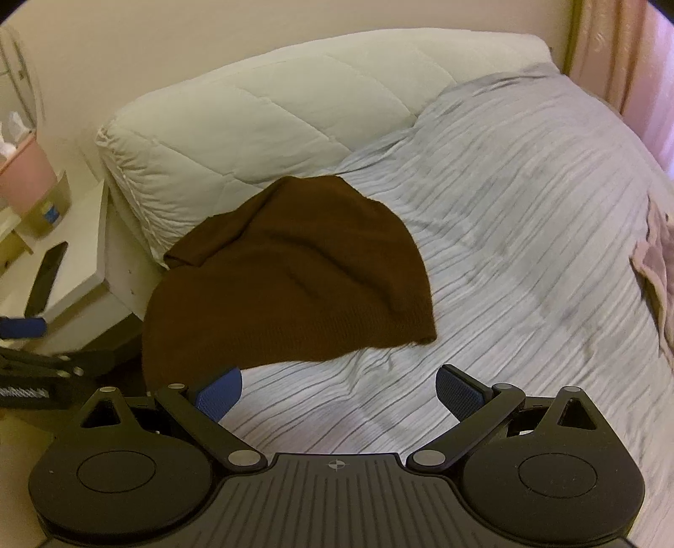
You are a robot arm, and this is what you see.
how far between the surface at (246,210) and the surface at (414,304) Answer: Looks like 31.4 cm.
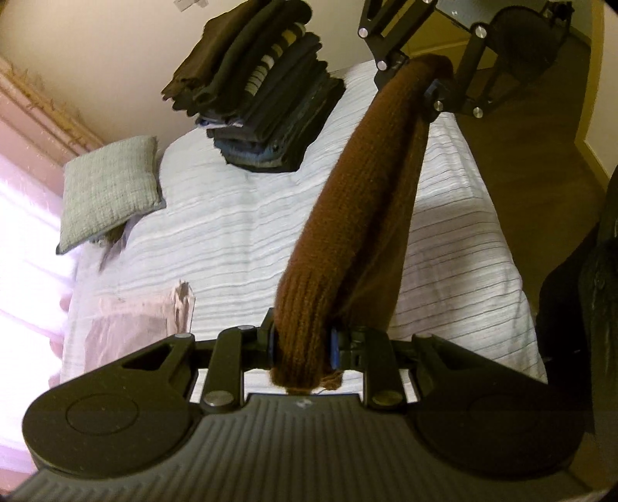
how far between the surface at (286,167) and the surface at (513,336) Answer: Looks like 58.4 cm.
